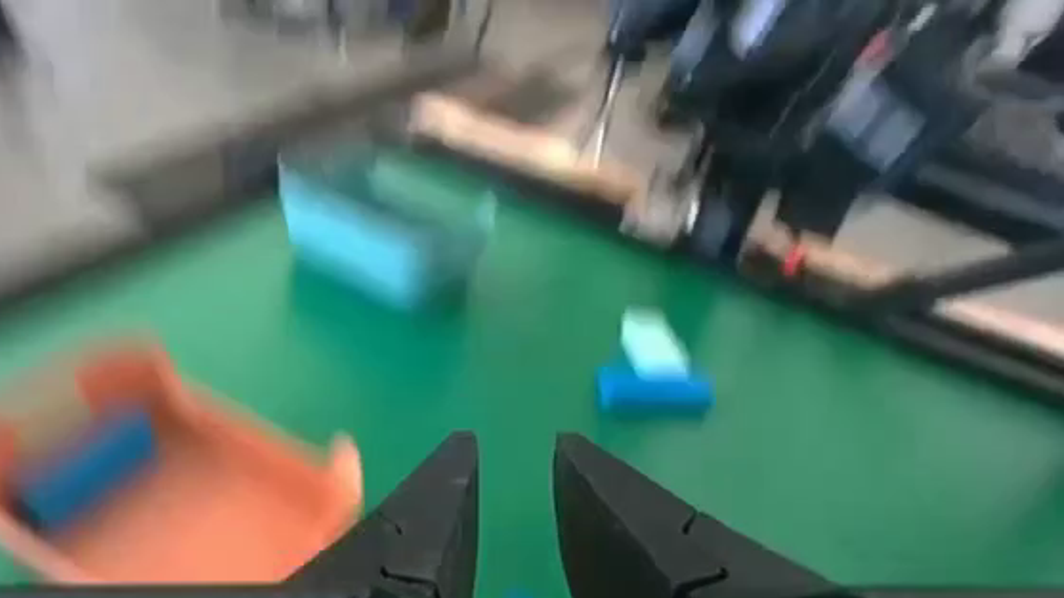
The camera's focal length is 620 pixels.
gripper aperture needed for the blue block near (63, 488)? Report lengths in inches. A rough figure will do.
1 inch.
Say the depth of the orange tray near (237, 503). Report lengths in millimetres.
301 millimetres.
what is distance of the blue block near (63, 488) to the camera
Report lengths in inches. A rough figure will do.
10 inches.
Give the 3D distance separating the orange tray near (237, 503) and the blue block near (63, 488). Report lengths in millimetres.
74 millimetres.
